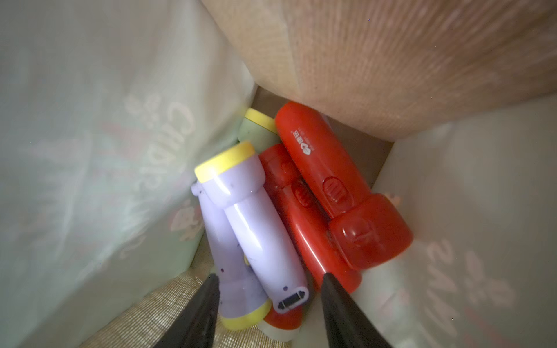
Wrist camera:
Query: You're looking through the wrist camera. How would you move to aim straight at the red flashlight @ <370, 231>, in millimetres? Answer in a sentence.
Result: Move 60 millimetres right and 6 millimetres up.
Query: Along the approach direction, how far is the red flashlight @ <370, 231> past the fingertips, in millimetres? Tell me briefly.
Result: Roughly 29 millimetres ahead of the tips.
